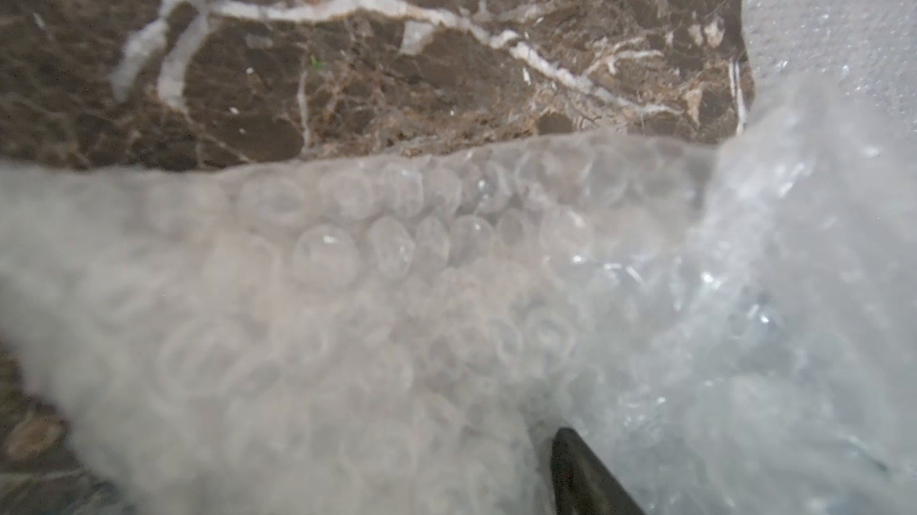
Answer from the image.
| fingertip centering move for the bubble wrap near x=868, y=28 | 27.1 centimetres right, then 9.1 centimetres up |
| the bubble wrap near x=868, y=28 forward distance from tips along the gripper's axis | 20.0 centimetres |
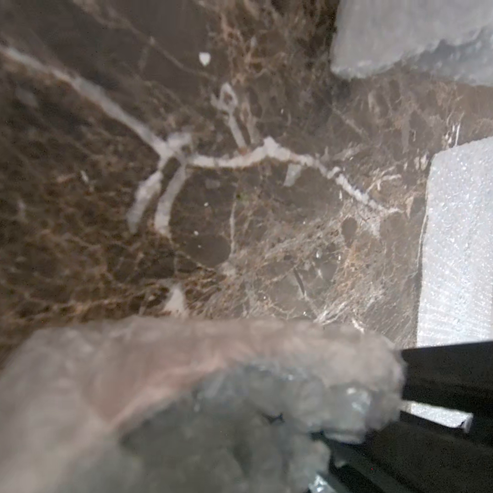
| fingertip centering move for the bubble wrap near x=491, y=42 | 8.8 centimetres right, then 10.9 centimetres up |
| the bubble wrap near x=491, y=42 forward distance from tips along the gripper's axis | 7.8 centimetres |
